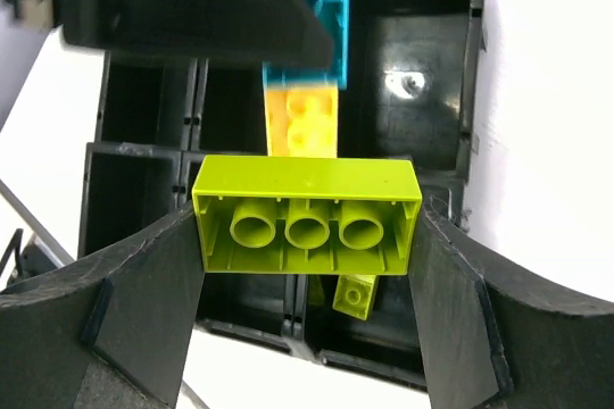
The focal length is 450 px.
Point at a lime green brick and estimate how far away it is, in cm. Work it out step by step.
Position in the image: (273, 215)
Edge pixels: (196, 212), (416, 219)
Apparent size = √((416 - 196)² + (219 - 212)²) = 220 px
Actual size ≈ 6.3 cm
Depth = focal length × actual size / apparent size = 450 × 6.3 / 220 = 12.9 cm
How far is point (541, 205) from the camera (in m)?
0.365
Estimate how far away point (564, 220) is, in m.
0.358
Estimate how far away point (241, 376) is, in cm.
45.4
